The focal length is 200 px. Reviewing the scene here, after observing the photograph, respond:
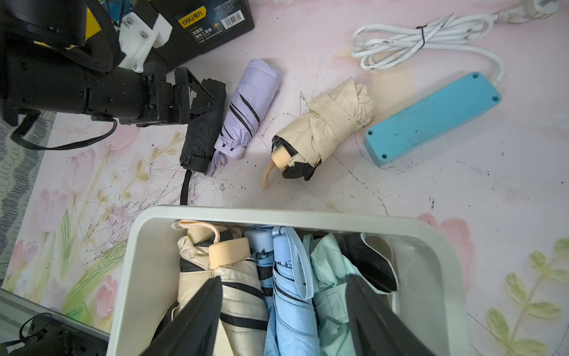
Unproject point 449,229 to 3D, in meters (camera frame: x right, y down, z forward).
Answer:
(0.219, 0.067, 0.259)

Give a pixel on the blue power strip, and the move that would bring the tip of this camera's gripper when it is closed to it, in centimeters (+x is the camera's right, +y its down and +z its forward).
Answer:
(431, 117), offset (19.7, -12.1, 16.6)

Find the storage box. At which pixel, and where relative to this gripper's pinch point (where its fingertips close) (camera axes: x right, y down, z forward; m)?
(277,216), offset (-0.004, -0.017, 0.077)

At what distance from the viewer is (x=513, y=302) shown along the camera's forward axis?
23.0 centimetres

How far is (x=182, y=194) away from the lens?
1.215ft

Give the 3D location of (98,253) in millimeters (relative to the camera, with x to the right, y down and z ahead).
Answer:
(-370, 150, 402)

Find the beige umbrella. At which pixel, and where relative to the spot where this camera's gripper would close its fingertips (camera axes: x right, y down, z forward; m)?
(329, 123), offset (0.064, -0.115, 0.175)

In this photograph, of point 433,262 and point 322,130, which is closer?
point 433,262

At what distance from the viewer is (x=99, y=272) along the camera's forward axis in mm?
392

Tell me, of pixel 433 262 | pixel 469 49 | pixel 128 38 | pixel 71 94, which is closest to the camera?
pixel 433 262

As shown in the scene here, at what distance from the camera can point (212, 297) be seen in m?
0.09

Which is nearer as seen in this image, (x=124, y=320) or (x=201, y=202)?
(x=124, y=320)

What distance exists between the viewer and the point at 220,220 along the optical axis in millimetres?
185

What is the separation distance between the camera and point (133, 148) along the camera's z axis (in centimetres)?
43.3

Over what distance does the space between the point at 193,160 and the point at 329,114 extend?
23.6 centimetres

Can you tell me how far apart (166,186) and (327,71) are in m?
0.36

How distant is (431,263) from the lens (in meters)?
0.15

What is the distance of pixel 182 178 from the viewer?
385mm

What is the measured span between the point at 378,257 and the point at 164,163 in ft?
1.33

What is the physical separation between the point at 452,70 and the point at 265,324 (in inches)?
16.05
